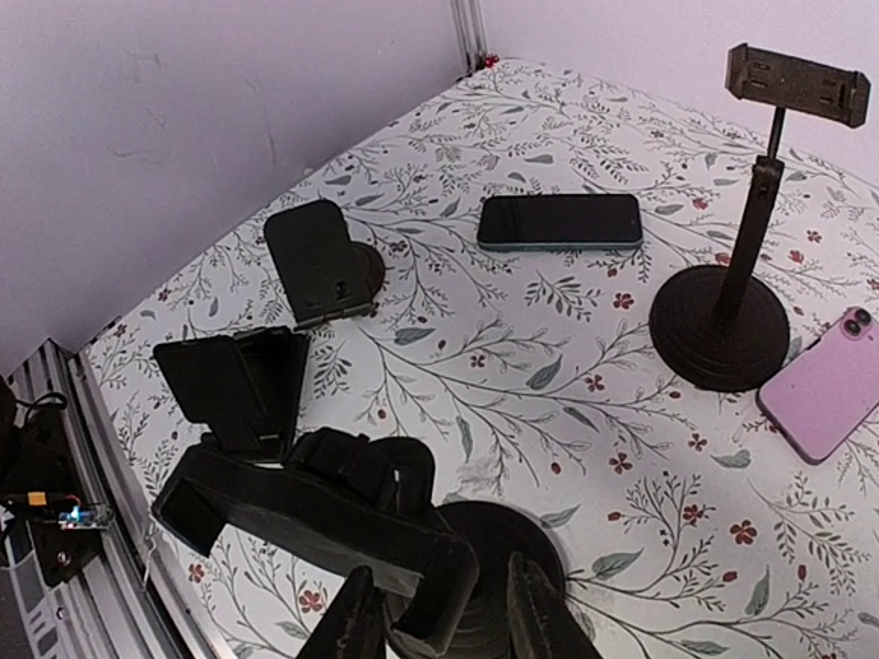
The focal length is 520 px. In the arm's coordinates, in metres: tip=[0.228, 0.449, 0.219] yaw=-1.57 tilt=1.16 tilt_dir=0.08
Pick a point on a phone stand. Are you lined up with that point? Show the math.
Phone stand: pixel (719, 323)
Spot straight below the gripper: (443, 584)
Error right in the picture ≈ 0.171 m
Error up in the picture ≈ 0.193 m
Picture right, in the arm's axes = (cos(yaw), sin(yaw)) = (cos(-1.57), sin(-1.57)) = (0.001, -1.000)
Picture up, in the arm's axes = (-sin(yaw), cos(yaw)) = (1.000, 0.001)
Move = error right · picture right + error up · picture up = 0.171 · (0.001, -1.000) + 0.193 · (1.000, 0.001) = (0.193, -0.171) m
Goal = tip + move = (0.228, 0.449) + (0.193, -0.171) = (0.421, 0.278) m
Length of the move = √(0.193² + (-0.171)²) = 0.258 m
Lined up (within 0.02 m)? 0.258 ≥ 0.02, so no
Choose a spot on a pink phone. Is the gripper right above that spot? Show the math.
Pink phone: pixel (826, 391)
Spot straight below the gripper: (443, 584)
Error right in the picture ≈ 0.241 m
Error up in the picture ≈ 0.126 m
Picture right, in the arm's axes = (cos(yaw), sin(yaw)) = (cos(-1.57), sin(-1.57)) = (0.001, -1.000)
Picture up, in the arm's axes = (-sin(yaw), cos(yaw)) = (1.000, 0.001)
Move = error right · picture right + error up · picture up = 0.241 · (0.001, -1.000) + 0.126 · (1.000, 0.001) = (0.126, -0.241) m
Goal = tip + move = (0.228, 0.449) + (0.126, -0.241) = (0.354, 0.208) m
Length of the move = √(0.126² + (-0.241)²) = 0.272 m
Lined up (within 0.02 m)? 0.272 ≥ 0.02, so no
